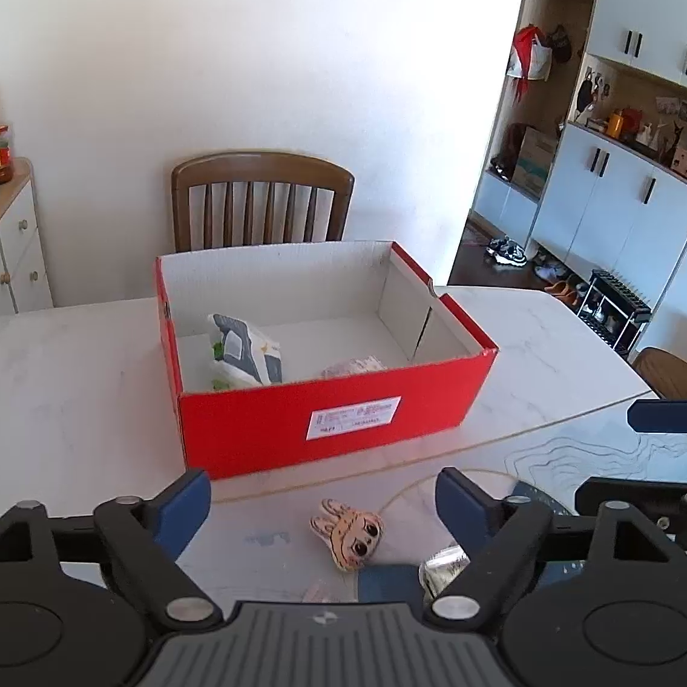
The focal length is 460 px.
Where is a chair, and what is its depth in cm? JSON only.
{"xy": [262, 200], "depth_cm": 110.8}
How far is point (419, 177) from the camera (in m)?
1.24
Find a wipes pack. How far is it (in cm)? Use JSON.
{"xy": [244, 351], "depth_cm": 40.3}
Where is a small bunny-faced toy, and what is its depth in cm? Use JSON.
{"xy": [348, 540], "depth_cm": 31.7}
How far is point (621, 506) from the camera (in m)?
0.08
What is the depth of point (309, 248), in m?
0.49
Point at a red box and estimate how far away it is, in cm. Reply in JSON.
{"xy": [329, 412], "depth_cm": 35.2}
